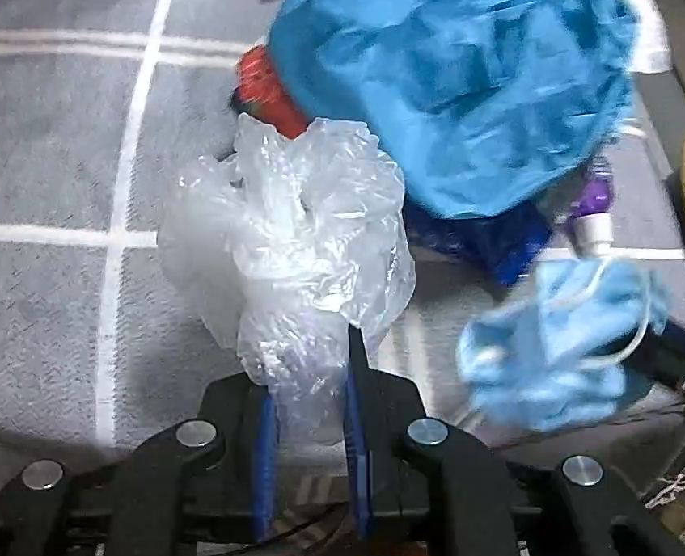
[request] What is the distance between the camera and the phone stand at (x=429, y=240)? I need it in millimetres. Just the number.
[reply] Not in view.
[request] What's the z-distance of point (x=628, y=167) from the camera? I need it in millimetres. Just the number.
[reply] 324
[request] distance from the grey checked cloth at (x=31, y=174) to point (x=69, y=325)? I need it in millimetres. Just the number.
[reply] 73
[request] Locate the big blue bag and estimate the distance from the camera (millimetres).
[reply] (x=459, y=53), 164mm
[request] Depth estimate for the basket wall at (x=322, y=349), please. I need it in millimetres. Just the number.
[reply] Not found.
